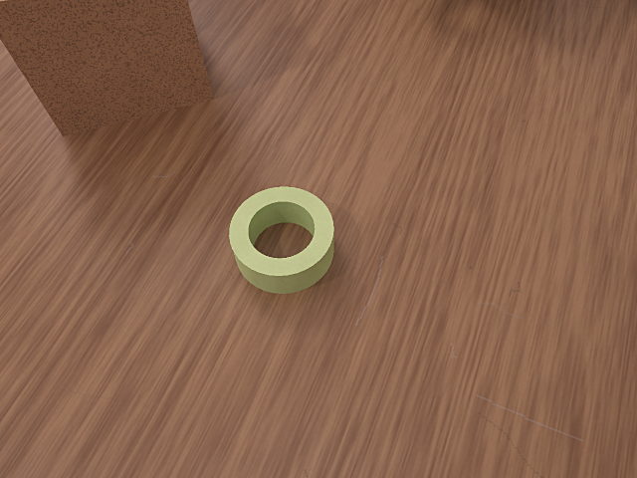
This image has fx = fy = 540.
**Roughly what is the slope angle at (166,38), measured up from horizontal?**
~90 deg.

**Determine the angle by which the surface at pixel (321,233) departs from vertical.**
~90 deg.

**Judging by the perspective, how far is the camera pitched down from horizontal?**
~59 deg.

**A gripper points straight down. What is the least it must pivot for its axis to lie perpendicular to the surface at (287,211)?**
~90 deg.

